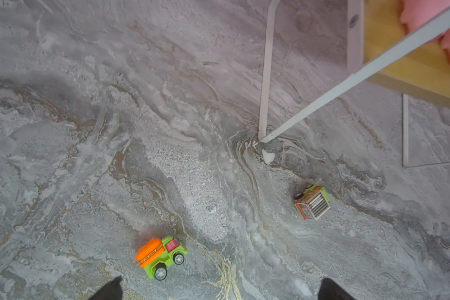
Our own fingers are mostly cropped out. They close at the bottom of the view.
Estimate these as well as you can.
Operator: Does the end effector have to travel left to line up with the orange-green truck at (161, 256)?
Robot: Yes
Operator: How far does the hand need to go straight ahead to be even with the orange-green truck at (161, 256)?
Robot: In the pointing direction, the distance still to close between the jaws and the orange-green truck at (161, 256) is 0.098 m.
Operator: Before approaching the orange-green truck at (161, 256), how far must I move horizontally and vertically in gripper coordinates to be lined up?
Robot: The alignment correction needed for the orange-green truck at (161, 256) in the gripper's own frame is 0.065 m to the left and 0.087 m down.
